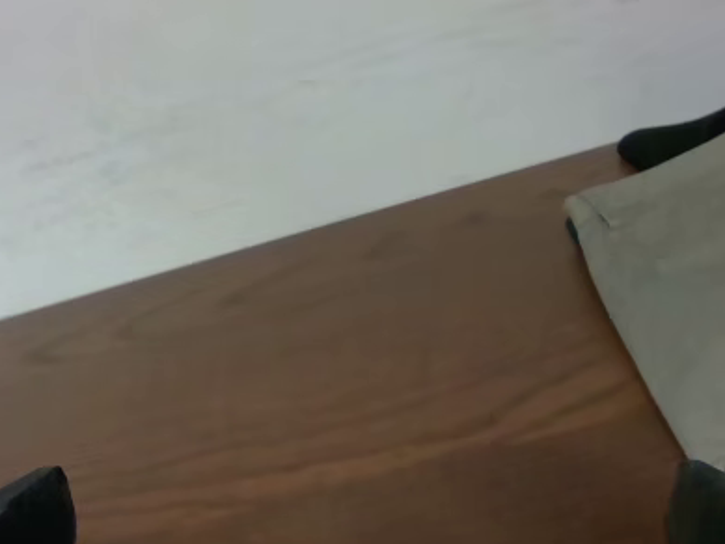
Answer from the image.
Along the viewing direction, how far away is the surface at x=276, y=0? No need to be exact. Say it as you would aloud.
five hundred twenty-four millimetres
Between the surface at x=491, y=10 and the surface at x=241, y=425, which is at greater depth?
the surface at x=491, y=10
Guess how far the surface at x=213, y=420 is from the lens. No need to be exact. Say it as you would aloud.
three hundred ninety-nine millimetres
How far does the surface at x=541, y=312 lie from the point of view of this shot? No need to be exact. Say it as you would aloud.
four hundred millimetres
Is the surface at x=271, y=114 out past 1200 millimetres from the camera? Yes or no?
no
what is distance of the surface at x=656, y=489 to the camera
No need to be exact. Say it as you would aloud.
two hundred sixty-four millimetres
